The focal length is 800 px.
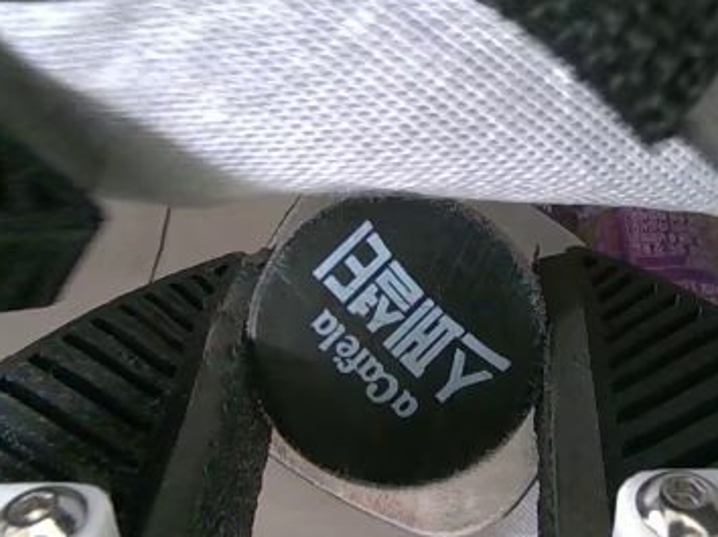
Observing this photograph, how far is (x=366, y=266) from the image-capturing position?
0.10 meters

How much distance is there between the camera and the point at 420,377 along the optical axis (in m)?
0.10

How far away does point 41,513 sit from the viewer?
0.223ft

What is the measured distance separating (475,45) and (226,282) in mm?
52

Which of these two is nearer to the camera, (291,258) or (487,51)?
(487,51)

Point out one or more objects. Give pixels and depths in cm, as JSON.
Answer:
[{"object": "black-capped bottle", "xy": [396, 341], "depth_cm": 9.7}]

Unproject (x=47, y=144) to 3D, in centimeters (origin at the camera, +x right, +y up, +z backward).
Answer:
(-3.2, 1.3, -8.6)

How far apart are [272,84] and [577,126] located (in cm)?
3.2

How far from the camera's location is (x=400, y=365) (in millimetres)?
97

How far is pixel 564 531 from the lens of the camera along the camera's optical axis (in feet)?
0.23

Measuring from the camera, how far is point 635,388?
0.08 m

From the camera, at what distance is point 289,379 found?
0.327 feet

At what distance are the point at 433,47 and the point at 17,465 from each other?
0.06m

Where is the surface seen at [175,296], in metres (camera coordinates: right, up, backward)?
(-0.024, -0.004, -0.110)

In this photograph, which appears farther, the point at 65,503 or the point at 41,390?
the point at 41,390

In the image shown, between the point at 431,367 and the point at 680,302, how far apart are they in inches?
1.29

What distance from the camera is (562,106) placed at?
0.08m
